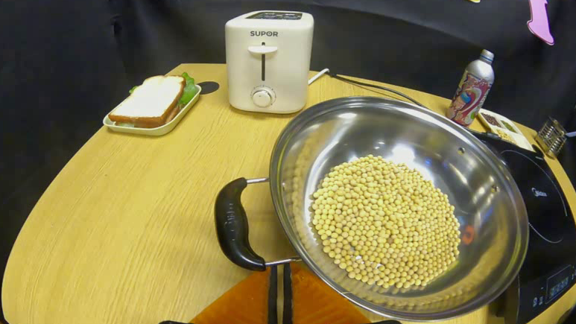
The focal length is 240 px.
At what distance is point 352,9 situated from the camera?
46.8 centimetres

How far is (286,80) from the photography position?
0.31m

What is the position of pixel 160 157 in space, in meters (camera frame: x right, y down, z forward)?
(-0.165, -0.007, 0.277)

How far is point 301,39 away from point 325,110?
11.5 centimetres

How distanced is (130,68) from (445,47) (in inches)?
37.22

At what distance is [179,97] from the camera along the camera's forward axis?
332 millimetres

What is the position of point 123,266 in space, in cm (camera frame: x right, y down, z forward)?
(-15.6, 11.1, 16.5)

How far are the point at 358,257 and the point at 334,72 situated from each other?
1.821ft

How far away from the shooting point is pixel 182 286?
16.2cm

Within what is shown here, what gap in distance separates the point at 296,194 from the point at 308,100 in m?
0.24

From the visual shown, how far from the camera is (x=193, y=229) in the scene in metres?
0.21

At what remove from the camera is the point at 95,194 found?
220 mm

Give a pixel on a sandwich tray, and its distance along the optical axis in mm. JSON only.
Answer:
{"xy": [153, 106], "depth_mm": 303}

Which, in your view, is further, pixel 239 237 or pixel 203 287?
pixel 203 287

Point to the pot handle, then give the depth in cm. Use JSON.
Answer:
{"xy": [234, 224], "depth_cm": 14.6}

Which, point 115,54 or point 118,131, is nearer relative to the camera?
point 118,131

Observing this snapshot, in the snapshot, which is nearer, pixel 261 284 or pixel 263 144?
pixel 261 284

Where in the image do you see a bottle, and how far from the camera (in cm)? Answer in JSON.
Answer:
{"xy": [472, 89], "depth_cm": 33.3}

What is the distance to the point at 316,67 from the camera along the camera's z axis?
591mm

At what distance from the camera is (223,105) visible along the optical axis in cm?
37.3

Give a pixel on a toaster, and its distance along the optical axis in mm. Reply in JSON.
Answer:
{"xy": [268, 62], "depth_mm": 287}
